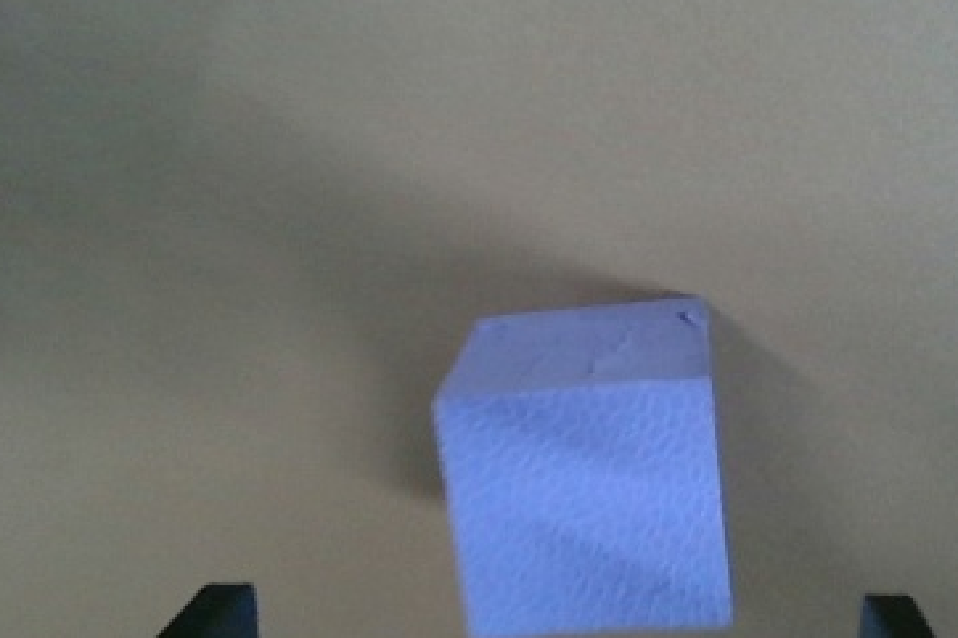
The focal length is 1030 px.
Q: Give your best guess for how wide the purple block at (586, 469) is. In metres, please. Leave out the unit.
A: 0.057
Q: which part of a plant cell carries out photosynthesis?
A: the chloroplast
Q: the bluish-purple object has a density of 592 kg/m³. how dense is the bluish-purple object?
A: its density is 592 kg/m³.
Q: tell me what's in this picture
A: a bluish-purple block with a bumpy textured side sits on a plain brownish-grey surface, with two black gripper tips at the bottom edge.
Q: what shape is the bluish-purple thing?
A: roughly a cube
